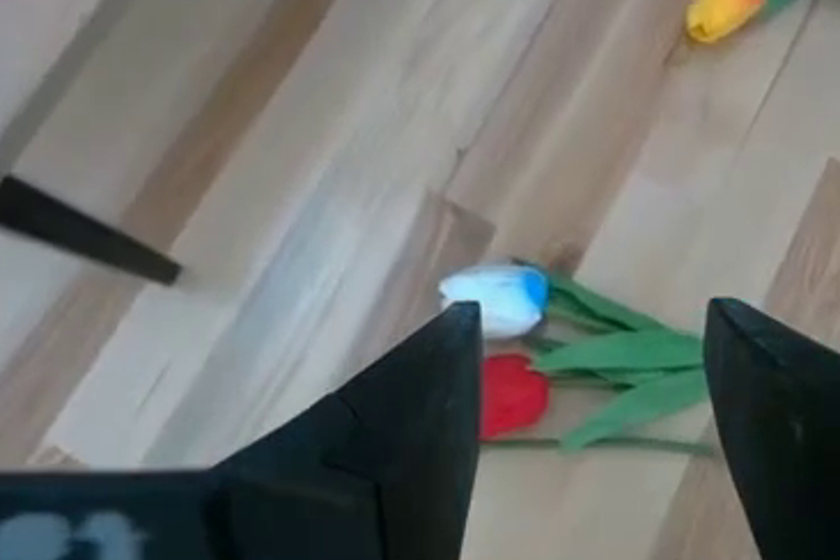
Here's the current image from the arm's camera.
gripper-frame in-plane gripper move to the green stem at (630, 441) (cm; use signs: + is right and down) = 3.3, 16.6
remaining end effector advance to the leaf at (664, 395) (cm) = 19.7
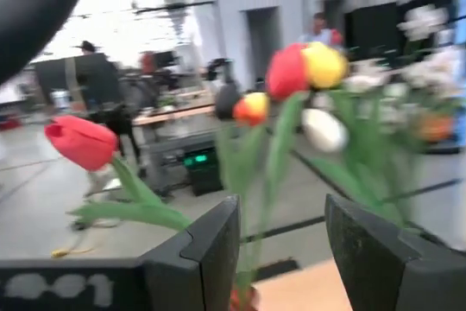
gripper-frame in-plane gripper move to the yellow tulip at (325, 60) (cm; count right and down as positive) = 5.2, -5.2
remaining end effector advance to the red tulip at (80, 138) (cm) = 9.5
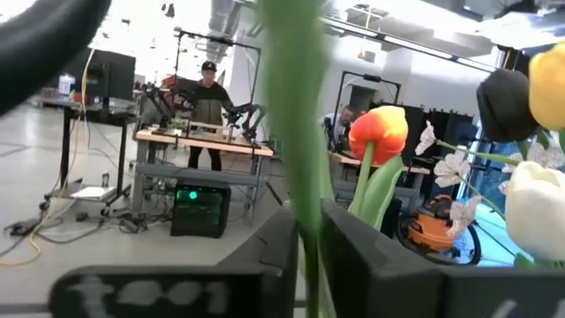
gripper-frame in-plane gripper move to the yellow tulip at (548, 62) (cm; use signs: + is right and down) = 12.0, -5.4
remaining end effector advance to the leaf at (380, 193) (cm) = 3.2
